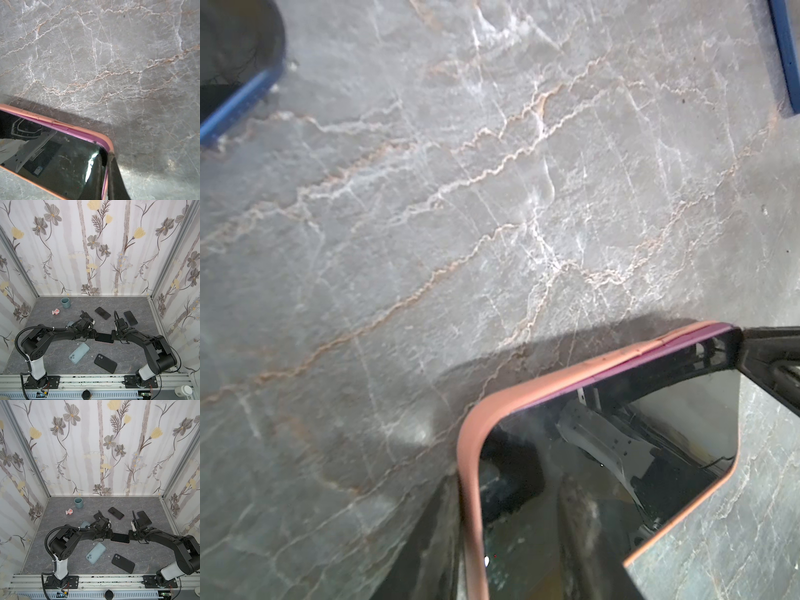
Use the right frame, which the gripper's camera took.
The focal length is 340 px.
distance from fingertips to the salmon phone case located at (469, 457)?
1.4 cm
